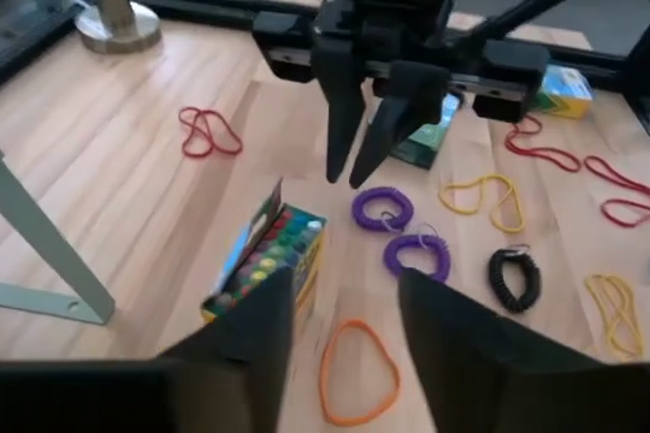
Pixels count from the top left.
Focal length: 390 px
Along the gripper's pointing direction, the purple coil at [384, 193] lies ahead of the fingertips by 24.1 cm.
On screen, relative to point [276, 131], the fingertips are lower.
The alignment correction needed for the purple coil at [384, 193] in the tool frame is 5.2 cm to the right and 4.1 cm down.
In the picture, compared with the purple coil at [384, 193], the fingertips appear lower.
